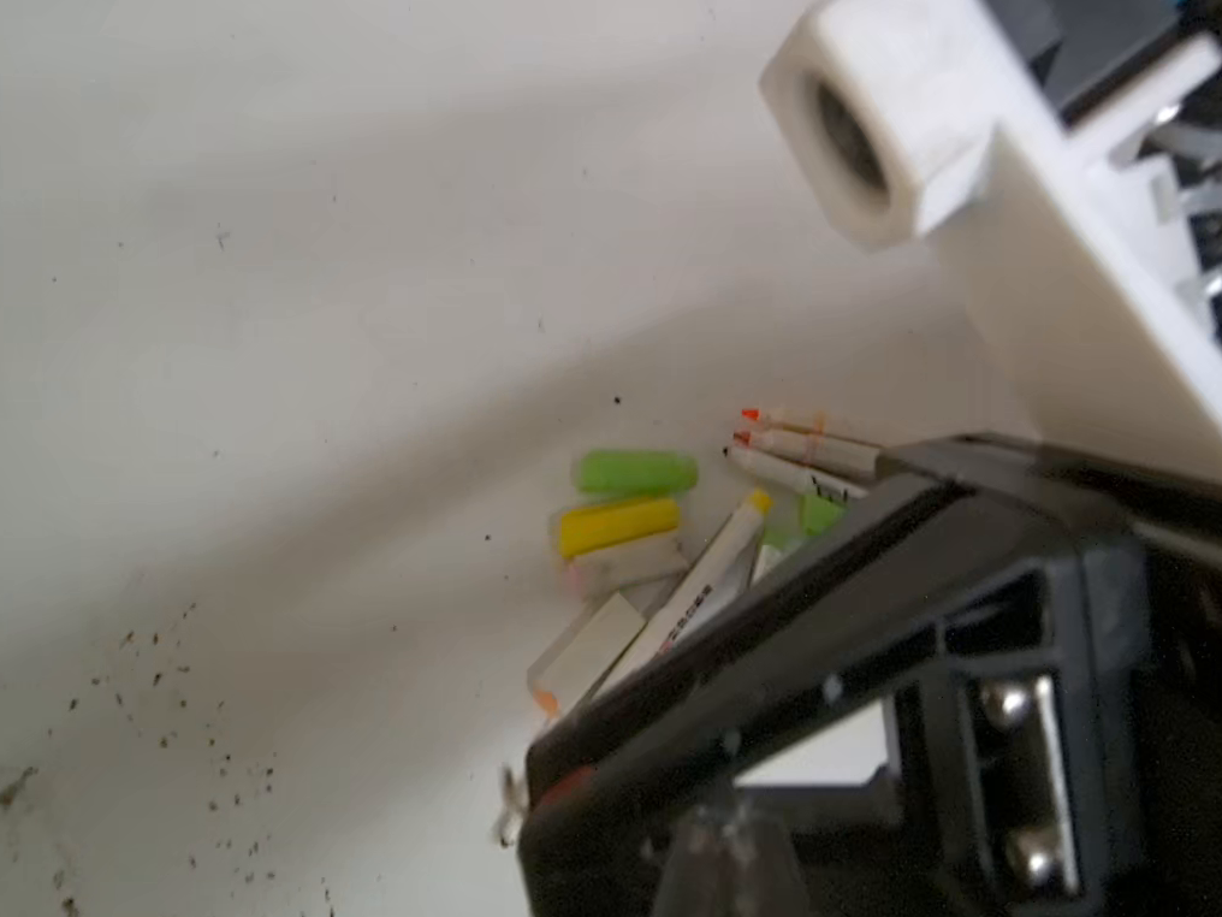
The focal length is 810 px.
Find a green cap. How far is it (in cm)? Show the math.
Position in the image: (610, 473)
Opposite edges: (573, 472), (696, 472)
Span in pixels = 696 - 573 = 123 px
True span ≈ 4.3 cm
Depth = focal length * true span / span in pixels = 810 * 4.3 / 123 = 28.3 cm
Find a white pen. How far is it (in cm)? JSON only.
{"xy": [754, 462], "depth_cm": 29.8}
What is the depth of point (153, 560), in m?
0.232
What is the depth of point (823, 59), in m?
0.104
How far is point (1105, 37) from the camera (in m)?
0.105
